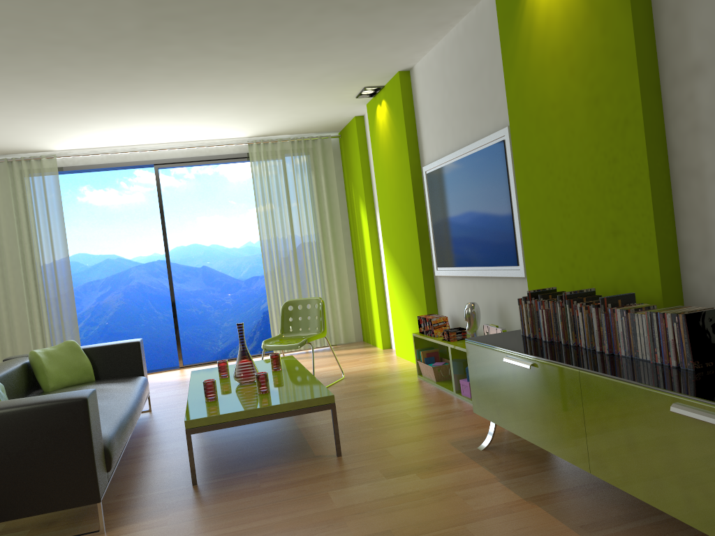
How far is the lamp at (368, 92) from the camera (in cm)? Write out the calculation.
Opposite edges: (355, 97), (384, 86)
Physical span ≈ 29.2 cm
Apparent span = sqrt((384 - 355)^2 + (97 - 86)^2) = 31 px
Focal length ≈ 620 px
Depth = focal length * physical span / apparent span = 620 * 29.2 / 31 = 584.0 cm
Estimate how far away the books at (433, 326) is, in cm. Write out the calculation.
Opposite edges: (418, 326), (449, 326)
Physical span ≈ 25.4 cm
Apparent span = 449 - 418 = 31 px
Depth = focal length * physical span / apparent span = 620 * 25.4 / 31 = 508.0 cm
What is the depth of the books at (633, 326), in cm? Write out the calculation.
Opposite edges: (634, 304), (634, 357)
Physical span ≈ 21.1 cm
Apparent span = 357 - 304 = 53 px
Depth = focal length * physical span / apparent span = 620 * 21.1 / 53 = 246.8 cm
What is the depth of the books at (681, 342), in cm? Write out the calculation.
Opposite edges: (685, 306), (685, 368)
Physical span ≈ 21.9 cm
Apparent span = 368 - 306 = 62 px
Depth = focal length * physical span / apparent span = 620 * 21.9 / 62 = 219.0 cm
